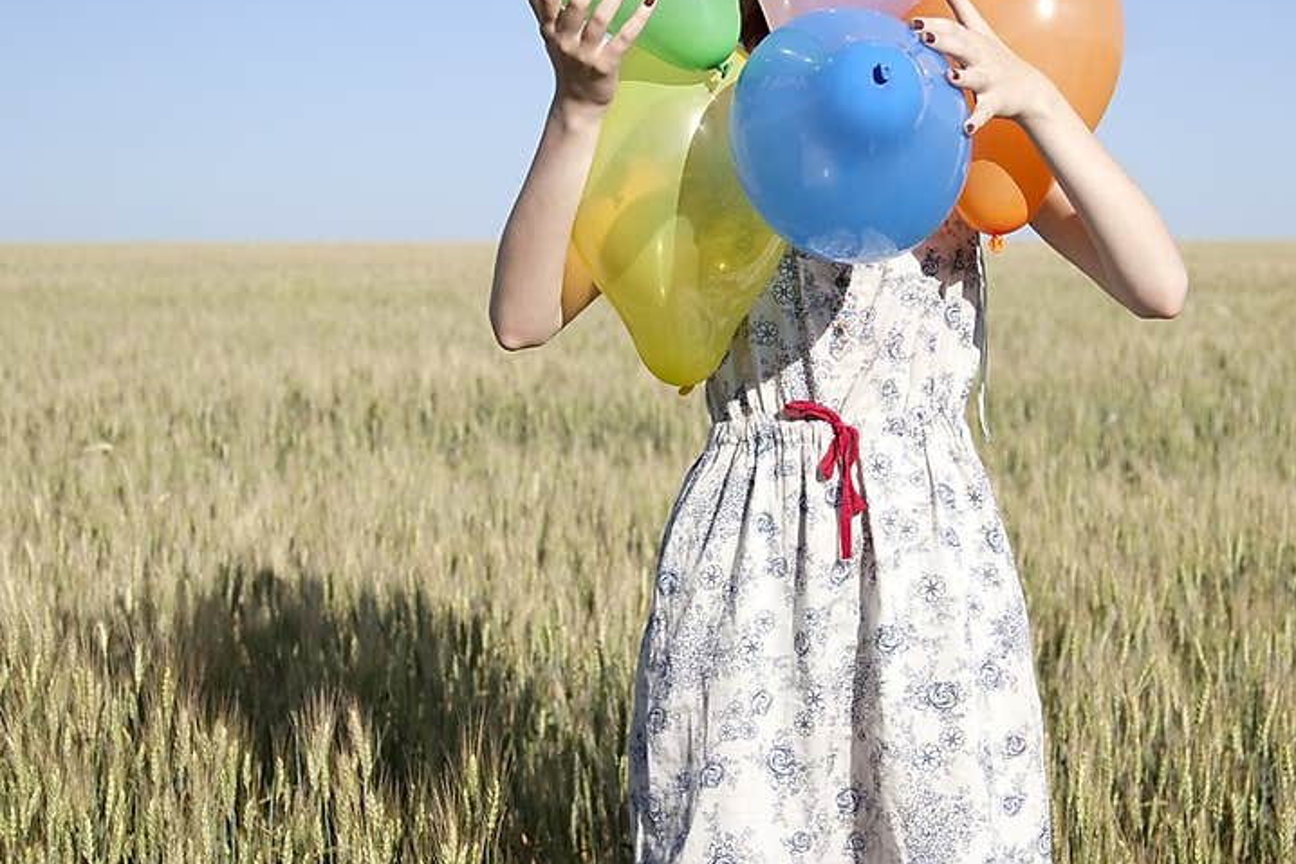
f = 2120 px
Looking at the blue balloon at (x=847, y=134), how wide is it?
0.19 meters.
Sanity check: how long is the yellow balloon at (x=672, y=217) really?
0.28 meters.
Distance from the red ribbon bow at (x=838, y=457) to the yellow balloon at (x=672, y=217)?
0.24 meters.
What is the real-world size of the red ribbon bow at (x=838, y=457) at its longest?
0.13 meters.
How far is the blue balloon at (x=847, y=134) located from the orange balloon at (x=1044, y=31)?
0.29 meters.
